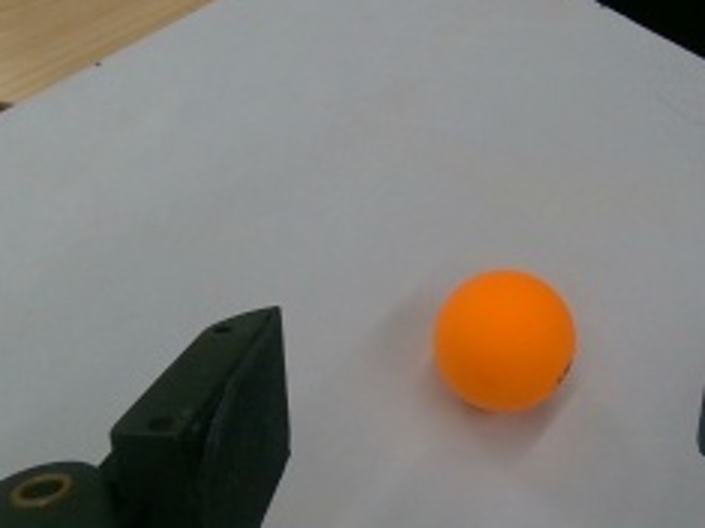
Input: What width must the gripper clear to close on the ball (centimeters)? Number only.
Output: 3.8
